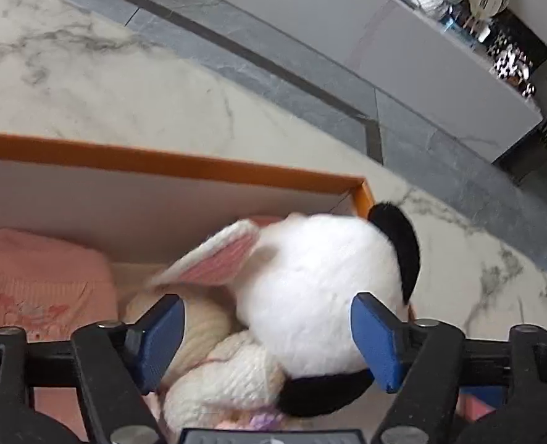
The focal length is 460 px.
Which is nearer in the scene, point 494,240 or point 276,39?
point 494,240

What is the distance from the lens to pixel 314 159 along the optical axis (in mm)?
440

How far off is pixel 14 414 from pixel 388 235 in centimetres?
18.8

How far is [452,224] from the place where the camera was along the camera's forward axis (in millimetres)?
515

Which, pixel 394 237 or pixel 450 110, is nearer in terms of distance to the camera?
pixel 394 237

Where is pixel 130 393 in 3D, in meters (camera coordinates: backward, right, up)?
(-0.074, -0.025, -0.030)

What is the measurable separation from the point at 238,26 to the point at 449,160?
2.787 feet

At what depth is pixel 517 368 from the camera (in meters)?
0.08

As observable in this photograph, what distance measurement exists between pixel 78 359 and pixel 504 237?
63.29 inches

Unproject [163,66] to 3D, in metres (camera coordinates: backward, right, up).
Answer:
(-0.398, -0.101, 0.142)

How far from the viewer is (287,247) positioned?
21.9 centimetres

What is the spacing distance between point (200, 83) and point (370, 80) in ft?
3.92

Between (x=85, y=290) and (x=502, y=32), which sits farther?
(x=502, y=32)

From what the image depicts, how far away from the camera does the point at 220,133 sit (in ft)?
1.29

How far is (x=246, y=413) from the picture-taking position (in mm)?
196

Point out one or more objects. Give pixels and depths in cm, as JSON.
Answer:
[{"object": "open cardboard box", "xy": [71, 150], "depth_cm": 17.4}, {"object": "pink pouch", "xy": [34, 281], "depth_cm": 20.8}, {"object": "cream knitted bunny", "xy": [205, 337], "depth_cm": 22.5}, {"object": "white-and-black panda plush", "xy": [318, 287], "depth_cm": 20.1}]

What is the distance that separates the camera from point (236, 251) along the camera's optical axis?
0.694 feet

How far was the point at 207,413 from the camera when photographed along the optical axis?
19.4 centimetres
